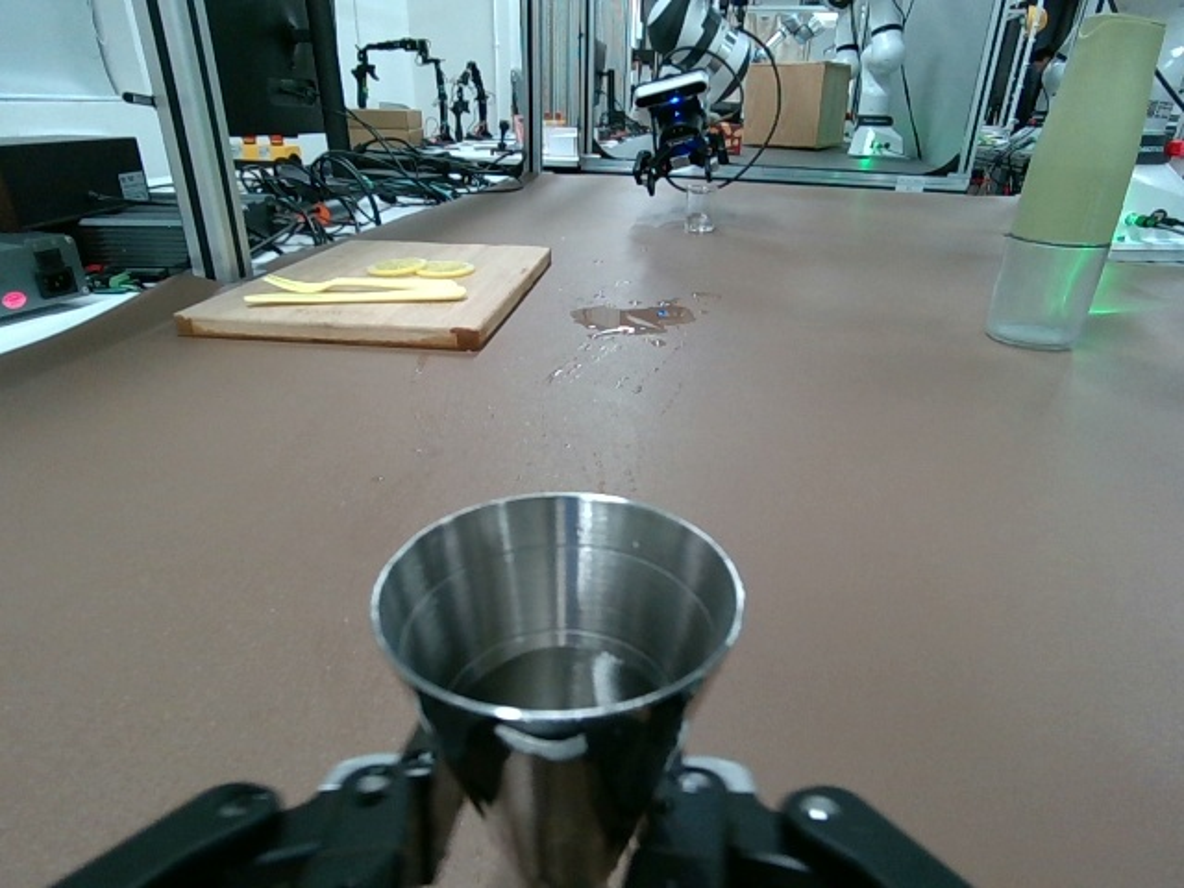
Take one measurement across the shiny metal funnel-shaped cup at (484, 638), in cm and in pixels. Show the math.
Actual size ≈ 4.3 cm
Edge pixels: (378, 582), (679, 742)
Size in pixels = √((679 - 378)² + (742 - 582)²) = 341 px
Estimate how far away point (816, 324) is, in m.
0.625
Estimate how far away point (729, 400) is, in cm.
45.9
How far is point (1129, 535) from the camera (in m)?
0.326
